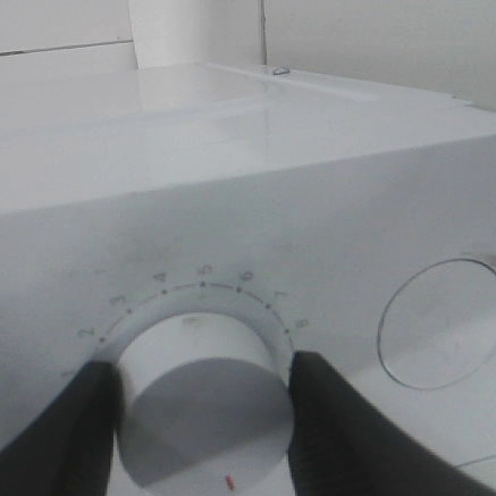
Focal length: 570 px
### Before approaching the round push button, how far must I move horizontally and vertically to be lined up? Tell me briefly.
I'd say 0.056 m to the right and 0.012 m up.

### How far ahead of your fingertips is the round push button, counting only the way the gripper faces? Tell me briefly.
0.027 m.

